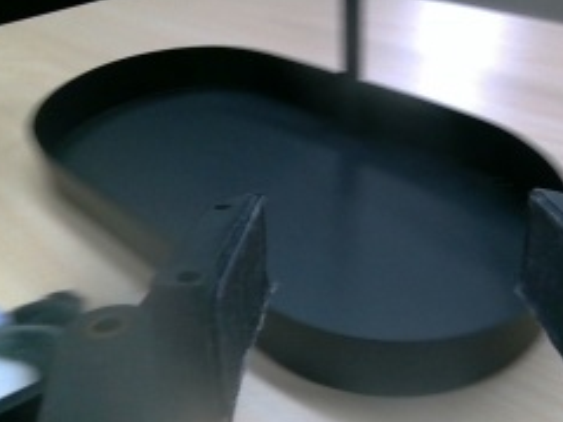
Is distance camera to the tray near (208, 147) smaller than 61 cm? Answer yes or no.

yes

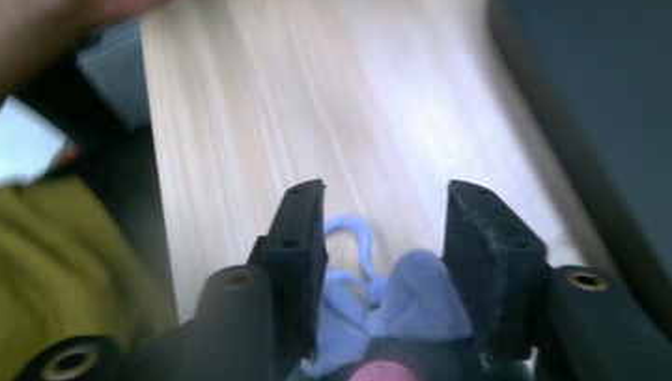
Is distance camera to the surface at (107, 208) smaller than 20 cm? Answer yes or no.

no

